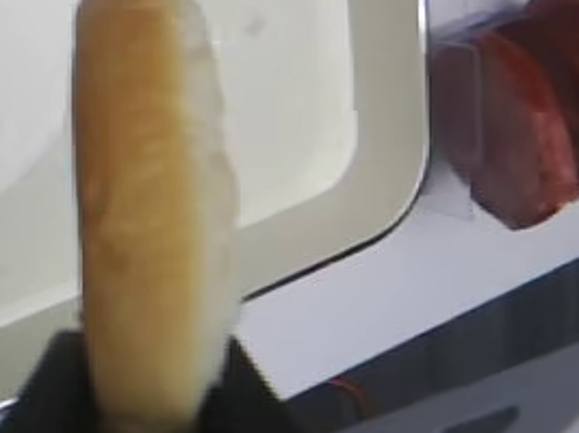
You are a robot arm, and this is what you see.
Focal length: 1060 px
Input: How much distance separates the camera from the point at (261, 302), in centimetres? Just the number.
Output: 35.5
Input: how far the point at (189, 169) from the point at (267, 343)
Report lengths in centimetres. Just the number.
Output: 27.1
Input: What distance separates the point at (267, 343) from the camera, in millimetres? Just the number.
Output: 363
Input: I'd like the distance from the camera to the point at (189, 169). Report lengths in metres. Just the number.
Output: 0.097
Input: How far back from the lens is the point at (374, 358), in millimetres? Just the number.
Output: 405
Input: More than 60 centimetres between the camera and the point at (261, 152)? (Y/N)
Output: N
